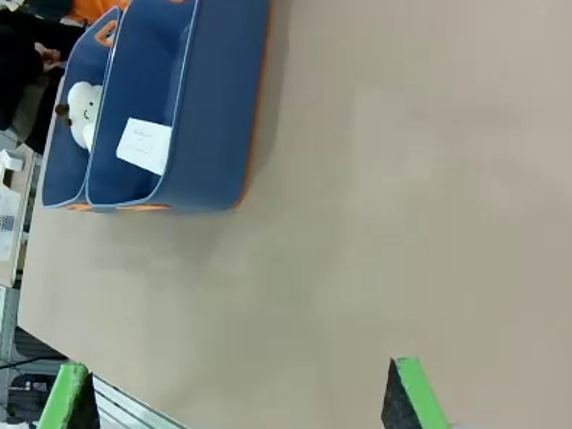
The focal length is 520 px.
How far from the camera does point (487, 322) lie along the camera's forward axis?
310 mm

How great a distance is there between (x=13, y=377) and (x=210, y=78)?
5.578 ft

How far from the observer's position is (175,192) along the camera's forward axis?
47.9cm

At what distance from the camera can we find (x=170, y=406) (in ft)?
1.783

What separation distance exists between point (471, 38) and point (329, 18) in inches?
6.48

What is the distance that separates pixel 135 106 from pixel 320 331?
15.50 inches

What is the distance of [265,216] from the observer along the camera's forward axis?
1.614 ft

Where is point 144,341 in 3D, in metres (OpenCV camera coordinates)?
(-0.174, 0.157, 0.617)

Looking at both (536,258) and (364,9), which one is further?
(364,9)

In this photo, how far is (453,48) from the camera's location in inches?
14.46

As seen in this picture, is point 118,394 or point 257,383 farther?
point 118,394

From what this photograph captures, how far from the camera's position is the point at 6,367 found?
164.2 centimetres

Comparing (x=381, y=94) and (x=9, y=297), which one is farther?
(x=9, y=297)

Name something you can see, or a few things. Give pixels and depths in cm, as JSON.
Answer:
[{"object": "basket", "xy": [220, 50], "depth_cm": 49.8}]

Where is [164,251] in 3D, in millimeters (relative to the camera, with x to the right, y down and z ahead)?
(-147, 45, 623)

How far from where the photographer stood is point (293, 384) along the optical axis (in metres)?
0.421

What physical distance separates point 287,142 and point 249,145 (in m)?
0.052

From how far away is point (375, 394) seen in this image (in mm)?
360
